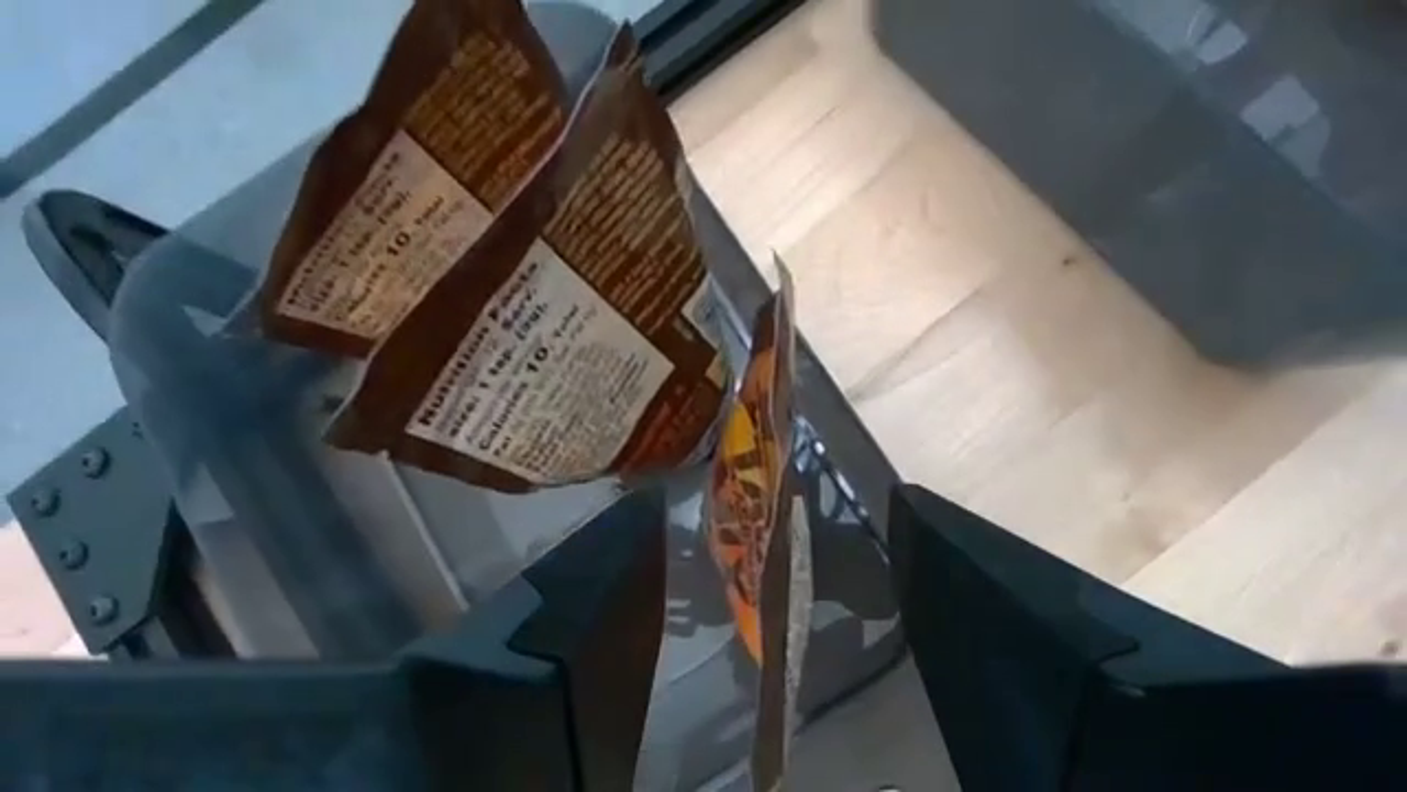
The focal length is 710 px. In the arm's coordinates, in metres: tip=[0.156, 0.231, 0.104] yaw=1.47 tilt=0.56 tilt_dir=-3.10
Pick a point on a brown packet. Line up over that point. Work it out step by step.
Brown packet: pixel (423, 163)
Where the gripper would land: (776, 538)
Gap right in the image ≈ -0.058 m
Gap up in the image ≈ 0.061 m
Image right, in the arm's axes = (cos(yaw), sin(yaw)) = (cos(1.47), sin(1.47)) = (0.101, 0.995)
Image up, in the arm's axes = (-sin(yaw), cos(yaw)) = (-0.995, 0.101)
Move = gap right × image right + gap up × image up = -0.058 × (0.101, 0.995) + 0.061 × (-0.995, 0.101) = (-0.067, -0.052) m
New position = tip + move = (0.156, 0.231) + (-0.067, -0.052) = (0.089, 0.179) m
Distance to move = √((-0.067)² + (-0.052)²) = 0.085 m
Lined up already (within 0.02 m)? 0.085 ≥ 0.02, so no
